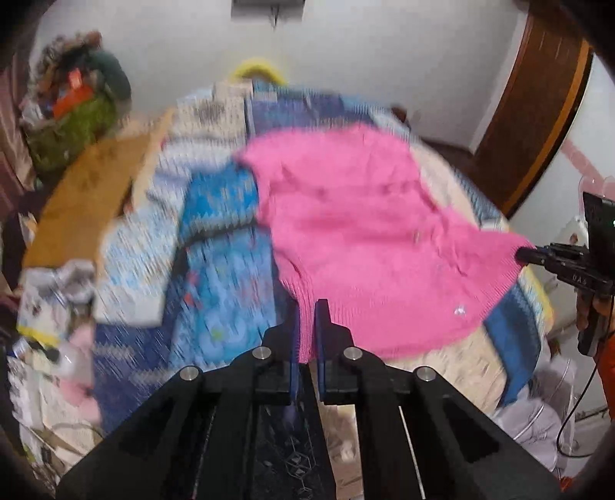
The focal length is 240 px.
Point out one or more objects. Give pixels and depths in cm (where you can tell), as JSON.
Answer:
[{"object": "green bag", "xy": [73, 139]}, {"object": "patchwork bedspread", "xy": [223, 246], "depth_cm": 26.5}, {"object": "pink knit cardigan", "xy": [358, 239], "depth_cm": 24.9}, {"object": "mustard-brown cloth", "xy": [88, 196]}]

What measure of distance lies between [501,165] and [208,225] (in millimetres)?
2432

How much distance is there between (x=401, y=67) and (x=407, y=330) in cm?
183.6

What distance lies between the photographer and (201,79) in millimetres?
1091

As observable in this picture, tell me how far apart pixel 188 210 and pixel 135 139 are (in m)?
0.528

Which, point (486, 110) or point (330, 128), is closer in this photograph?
point (330, 128)

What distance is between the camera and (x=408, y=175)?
398mm

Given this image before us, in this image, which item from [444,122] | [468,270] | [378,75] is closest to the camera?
[468,270]

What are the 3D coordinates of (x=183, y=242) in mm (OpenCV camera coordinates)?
(-173, -9, 294)

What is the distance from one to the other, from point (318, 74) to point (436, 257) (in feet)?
5.018

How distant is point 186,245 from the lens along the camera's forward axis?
28.7 cm

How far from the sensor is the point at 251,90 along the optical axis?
26.00 inches

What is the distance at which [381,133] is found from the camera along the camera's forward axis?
0.485m

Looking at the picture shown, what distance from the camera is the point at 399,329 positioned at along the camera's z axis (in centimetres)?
19.0

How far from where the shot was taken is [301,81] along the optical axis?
1272 mm

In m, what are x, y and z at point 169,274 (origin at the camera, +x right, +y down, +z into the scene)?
(-0.182, 0.034, 0.270)

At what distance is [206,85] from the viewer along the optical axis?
1132 millimetres

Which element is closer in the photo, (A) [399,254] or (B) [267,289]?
(B) [267,289]
